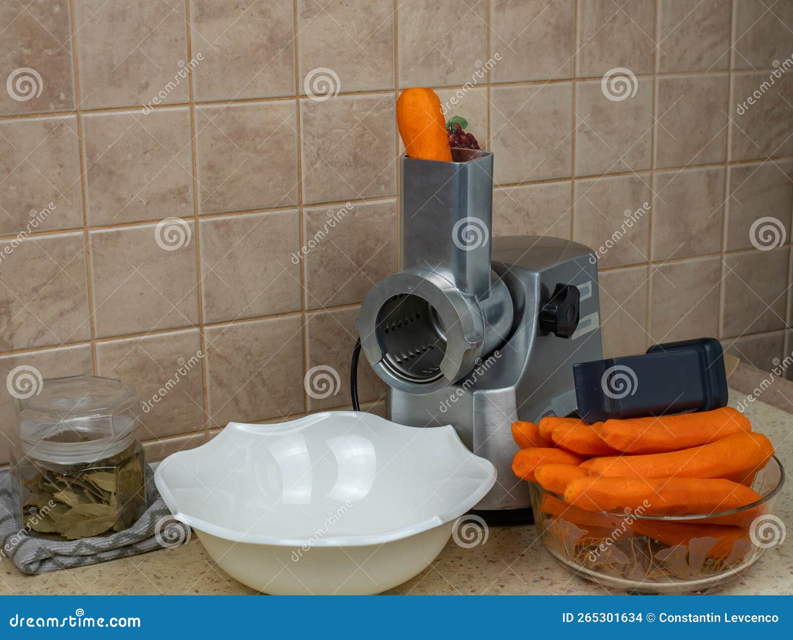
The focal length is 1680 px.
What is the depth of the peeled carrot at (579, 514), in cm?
132.1
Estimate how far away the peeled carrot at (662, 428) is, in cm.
135.4
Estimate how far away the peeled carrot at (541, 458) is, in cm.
134.6
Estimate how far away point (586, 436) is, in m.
1.351
